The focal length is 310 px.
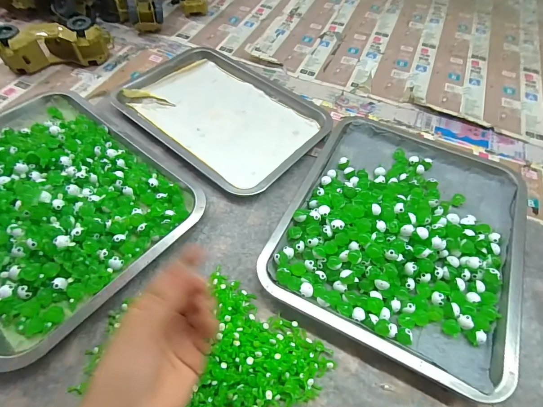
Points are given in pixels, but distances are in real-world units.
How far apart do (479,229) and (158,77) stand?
21.11 inches

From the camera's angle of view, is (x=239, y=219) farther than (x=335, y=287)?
Yes

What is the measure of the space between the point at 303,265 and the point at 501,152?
369 mm

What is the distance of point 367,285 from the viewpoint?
33.7 cm

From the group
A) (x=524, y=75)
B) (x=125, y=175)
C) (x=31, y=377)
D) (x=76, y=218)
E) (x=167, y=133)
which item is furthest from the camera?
(x=524, y=75)

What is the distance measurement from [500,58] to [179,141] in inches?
24.87

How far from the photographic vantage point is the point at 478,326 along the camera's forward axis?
0.320m

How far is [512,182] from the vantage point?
418 millimetres

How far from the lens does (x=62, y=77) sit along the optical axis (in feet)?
1.778

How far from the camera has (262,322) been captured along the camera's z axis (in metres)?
0.323

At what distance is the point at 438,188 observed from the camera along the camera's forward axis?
1.397 feet

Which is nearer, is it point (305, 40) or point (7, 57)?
point (7, 57)

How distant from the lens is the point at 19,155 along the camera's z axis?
1.323 feet

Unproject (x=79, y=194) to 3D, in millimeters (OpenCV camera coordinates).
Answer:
(-227, -11, 370)

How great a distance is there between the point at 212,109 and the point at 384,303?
37.9 centimetres

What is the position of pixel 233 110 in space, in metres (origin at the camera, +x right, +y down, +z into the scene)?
(-0.062, -0.150, 0.508)

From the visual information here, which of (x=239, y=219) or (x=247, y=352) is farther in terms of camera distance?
(x=239, y=219)

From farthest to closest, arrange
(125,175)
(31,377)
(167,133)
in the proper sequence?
1. (167,133)
2. (125,175)
3. (31,377)

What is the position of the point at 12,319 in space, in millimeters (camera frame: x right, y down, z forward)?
(-254, 114, 308)

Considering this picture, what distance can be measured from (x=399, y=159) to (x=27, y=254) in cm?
46.3

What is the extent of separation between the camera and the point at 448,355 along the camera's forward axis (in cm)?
30.9

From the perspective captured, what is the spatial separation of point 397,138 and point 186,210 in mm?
320

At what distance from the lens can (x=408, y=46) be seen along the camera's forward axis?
2.051 ft
